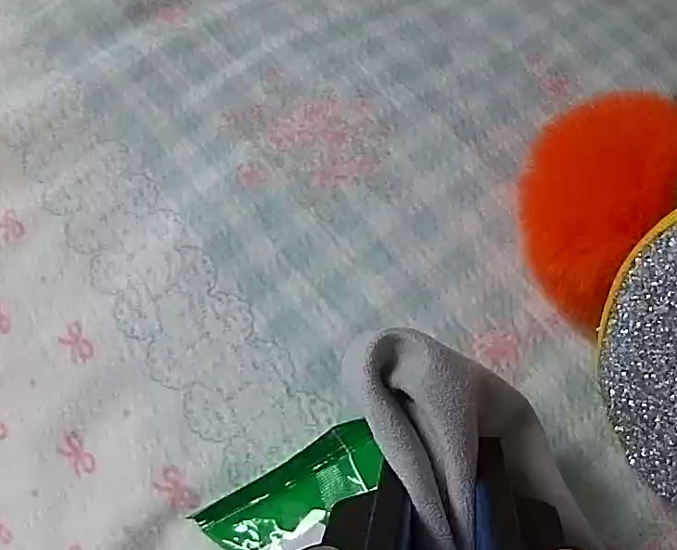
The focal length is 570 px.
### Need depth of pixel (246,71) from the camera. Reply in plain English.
9.2 inches from the camera.

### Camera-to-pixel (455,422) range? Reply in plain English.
It's 4.1 inches away.

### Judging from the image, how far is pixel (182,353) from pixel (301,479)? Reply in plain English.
Roughly 2.5 inches.

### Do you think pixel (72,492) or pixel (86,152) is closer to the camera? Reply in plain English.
Looks like pixel (72,492).

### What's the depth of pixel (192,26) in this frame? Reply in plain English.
Estimated at 9.8 inches.

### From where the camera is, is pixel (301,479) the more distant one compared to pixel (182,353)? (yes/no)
no

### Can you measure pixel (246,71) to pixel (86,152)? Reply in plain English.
Around 3.0 inches.

